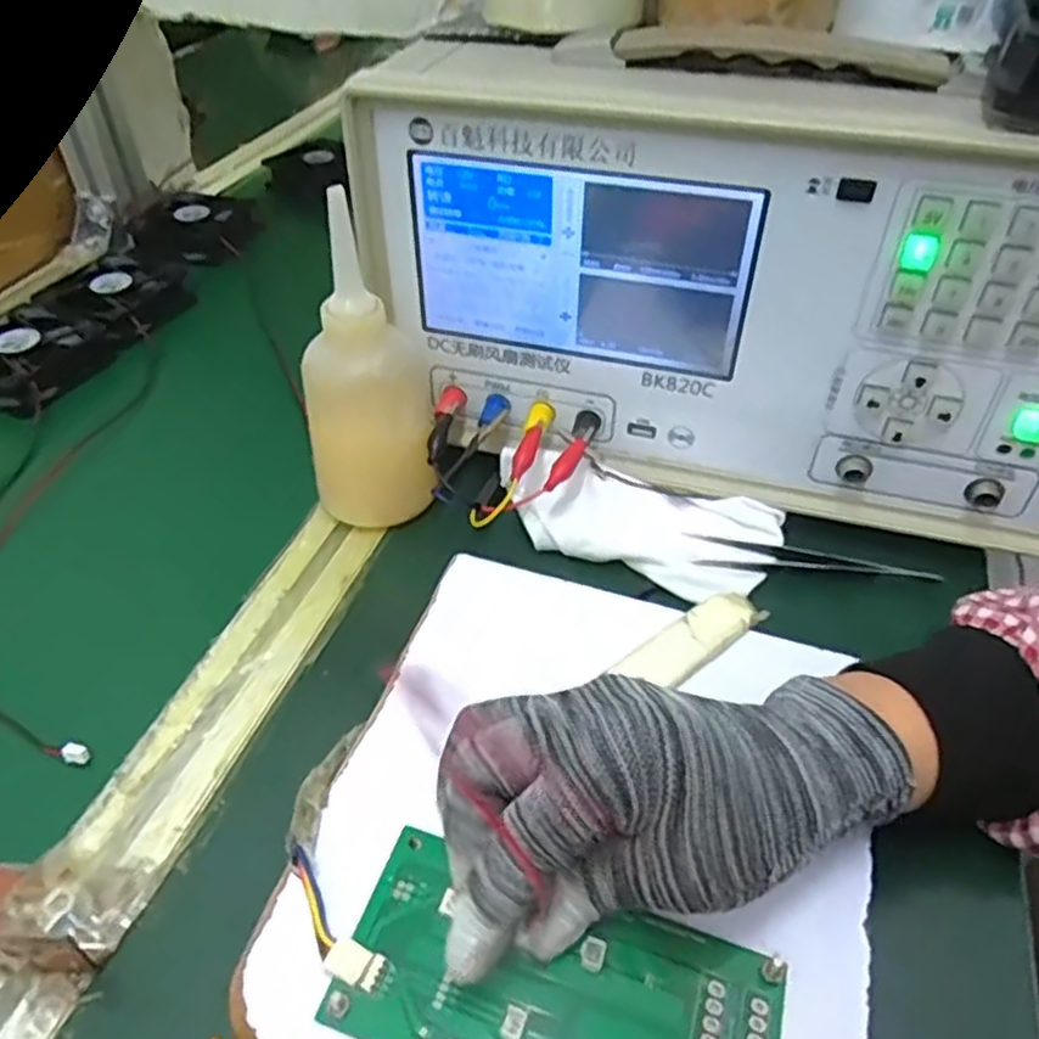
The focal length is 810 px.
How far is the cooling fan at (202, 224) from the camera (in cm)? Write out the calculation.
Edge pixels: (128, 218), (260, 230)
True span parallel to the image plane ≈ 11.0 cm
Span in pixels = √((260 - 128)² + (230 - 218)²) = 133 px
Distance from the camera = focal length × true span / span in pixels = 810 × 11.0 / 133 = 67.0 cm
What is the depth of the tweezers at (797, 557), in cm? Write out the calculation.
Edge pixels: (701, 541), (939, 575)
True span parallel to the image plane ≈ 11.8 cm
Span in pixels = √((939 - 701)² + (575 - 541)²) = 240 px
Distance from the camera = focal length × true span / span in pixels = 810 × 11.8 / 240 = 39.8 cm
